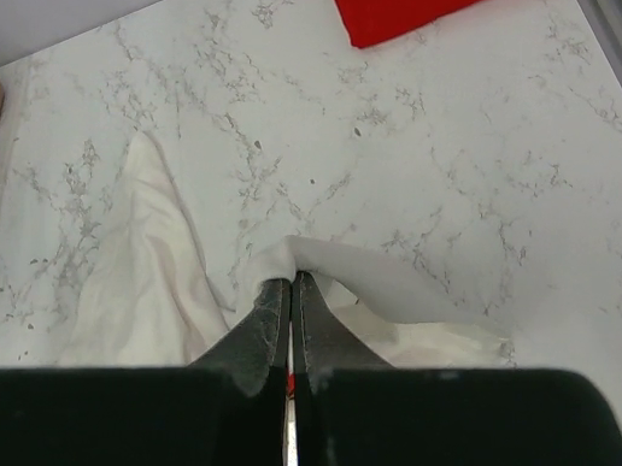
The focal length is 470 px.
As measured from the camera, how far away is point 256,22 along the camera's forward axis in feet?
2.178

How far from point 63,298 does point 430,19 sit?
23.26 inches

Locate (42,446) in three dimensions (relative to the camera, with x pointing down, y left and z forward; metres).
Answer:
(0.014, 0.018, 0.031)

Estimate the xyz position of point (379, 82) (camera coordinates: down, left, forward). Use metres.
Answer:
(-0.185, -0.084, 0.575)

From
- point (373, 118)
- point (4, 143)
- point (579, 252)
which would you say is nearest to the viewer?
point (579, 252)

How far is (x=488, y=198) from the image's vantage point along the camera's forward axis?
19.48 inches

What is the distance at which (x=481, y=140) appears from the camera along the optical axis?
20.30 inches

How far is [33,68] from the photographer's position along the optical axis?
78.0 centimetres

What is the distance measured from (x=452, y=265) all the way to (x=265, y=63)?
0.368 m

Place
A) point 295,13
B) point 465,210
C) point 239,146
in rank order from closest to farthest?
1. point 465,210
2. point 239,146
3. point 295,13

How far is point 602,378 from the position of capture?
1.375 ft

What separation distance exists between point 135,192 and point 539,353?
0.513 meters

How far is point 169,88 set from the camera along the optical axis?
0.673 meters

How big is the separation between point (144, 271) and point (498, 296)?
0.407m

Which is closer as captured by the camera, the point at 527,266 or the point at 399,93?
the point at 527,266

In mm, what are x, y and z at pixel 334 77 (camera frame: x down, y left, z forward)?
(-199, -30, 596)

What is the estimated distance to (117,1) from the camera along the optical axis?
0.730m

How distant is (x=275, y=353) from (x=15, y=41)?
2.996ft

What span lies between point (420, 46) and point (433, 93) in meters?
0.071

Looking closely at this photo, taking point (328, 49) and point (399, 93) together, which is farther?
point (328, 49)

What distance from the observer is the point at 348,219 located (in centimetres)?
53.1

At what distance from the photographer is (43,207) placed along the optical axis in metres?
0.672
